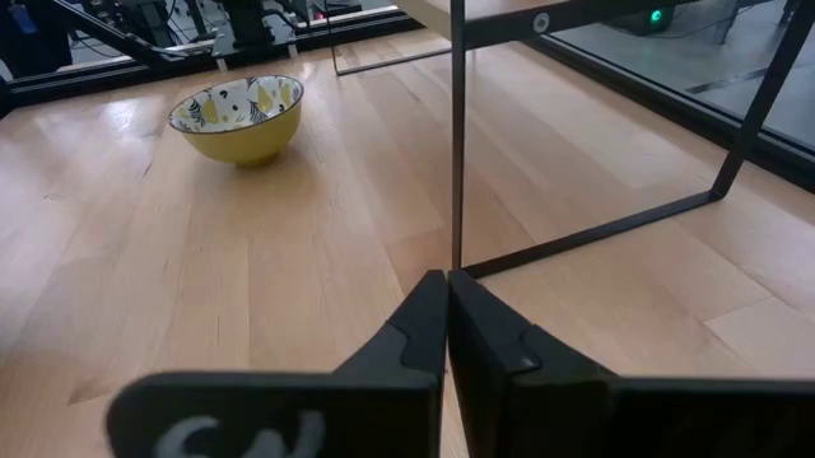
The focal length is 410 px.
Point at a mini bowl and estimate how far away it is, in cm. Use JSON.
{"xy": [233, 113], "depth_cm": 41.7}
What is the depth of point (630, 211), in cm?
28.4
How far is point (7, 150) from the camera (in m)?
0.474
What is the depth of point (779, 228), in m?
0.258
